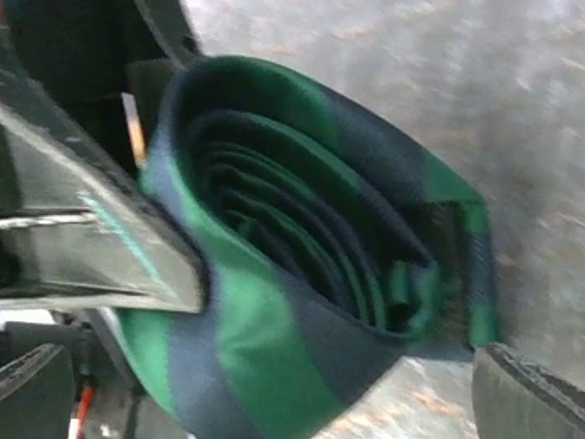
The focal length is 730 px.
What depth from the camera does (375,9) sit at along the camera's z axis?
0.937 feet

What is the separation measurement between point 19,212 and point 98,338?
1.029 ft

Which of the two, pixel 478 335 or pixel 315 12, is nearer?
pixel 478 335

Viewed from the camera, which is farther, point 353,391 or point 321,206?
point 321,206

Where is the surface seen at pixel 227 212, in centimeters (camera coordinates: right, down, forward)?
(-1.7, -0.1, 18.6)

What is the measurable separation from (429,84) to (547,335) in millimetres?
98

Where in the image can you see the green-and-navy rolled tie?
(310, 291)

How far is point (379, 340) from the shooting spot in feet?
0.530

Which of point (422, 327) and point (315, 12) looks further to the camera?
point (315, 12)

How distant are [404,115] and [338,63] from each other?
54 millimetres

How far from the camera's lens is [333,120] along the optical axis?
0.626ft

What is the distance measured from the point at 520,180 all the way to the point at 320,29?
0.141m

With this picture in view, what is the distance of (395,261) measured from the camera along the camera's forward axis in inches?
7.49

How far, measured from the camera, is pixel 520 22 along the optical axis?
0.717 feet

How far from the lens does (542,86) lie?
0.681 ft

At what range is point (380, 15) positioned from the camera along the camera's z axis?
0.282 meters

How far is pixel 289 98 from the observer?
0.626 feet

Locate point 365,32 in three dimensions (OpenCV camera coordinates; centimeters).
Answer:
(2.8, -7.2, 28.9)
